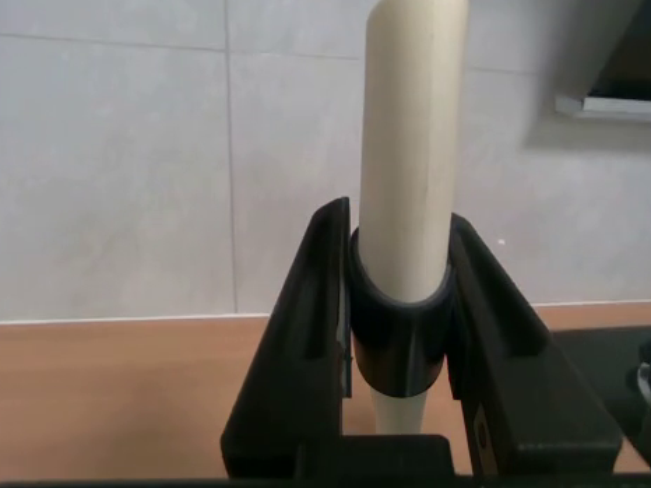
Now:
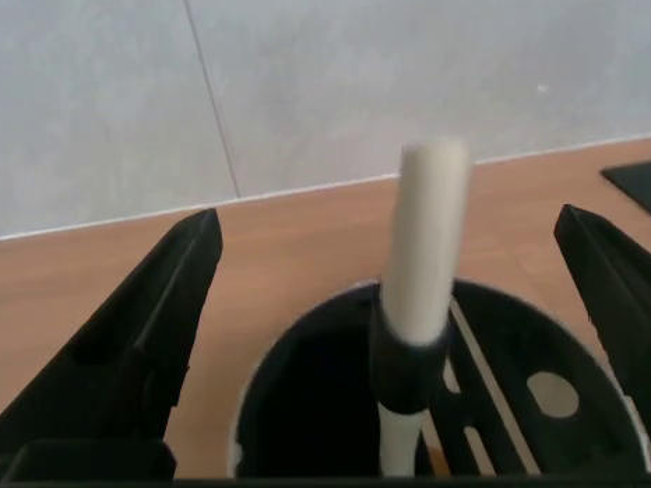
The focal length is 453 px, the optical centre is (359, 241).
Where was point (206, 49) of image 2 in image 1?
[237, 195]
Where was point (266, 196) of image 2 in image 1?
[260, 316]
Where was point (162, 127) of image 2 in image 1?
[183, 248]
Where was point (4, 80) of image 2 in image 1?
[60, 194]
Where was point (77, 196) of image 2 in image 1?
[90, 292]
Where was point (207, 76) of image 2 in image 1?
[232, 215]
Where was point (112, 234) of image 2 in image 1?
[118, 334]
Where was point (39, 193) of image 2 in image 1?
[56, 285]
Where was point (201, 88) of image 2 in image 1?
[225, 223]
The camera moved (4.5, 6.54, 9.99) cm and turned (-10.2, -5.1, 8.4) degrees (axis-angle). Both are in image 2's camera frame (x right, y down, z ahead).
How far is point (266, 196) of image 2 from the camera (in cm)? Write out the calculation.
In image 1: (260, 316)
Lens distortion: small
With the camera's turn undone = (260, 316) rotated by (10.2, 5.1, -8.4) degrees = (308, 245)
Shift in y = 245 - 196 = 49 px
Pixels from centre = 245 - 241 = 4 px
Depth = (focal length × move down - pixels from centre × move ahead) / shift = (453 × 6.54 - 4 × 9.99) / 49 = (2962.62 - 39.96) / 49 = 2922.66 / 49 = 59.6 cm
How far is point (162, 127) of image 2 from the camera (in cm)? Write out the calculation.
In image 1: (183, 248)
Lens distortion: small
With the camera's turn undone = (183, 248) rotated by (10.2, 5.1, -8.4) degrees = (224, 190)
Shift in y = 190 - 127 = 63 px
Pixels from centre = 190 - 241 = -51 px
Depth = (focal length × move down - pixels from centre × move ahead) / shift = (453 × 6.54 - (-51) × 9.99) / 63 = (2962.62 - (-509.49)) / 63 = 3472.11 / 63 = 55.1 cm
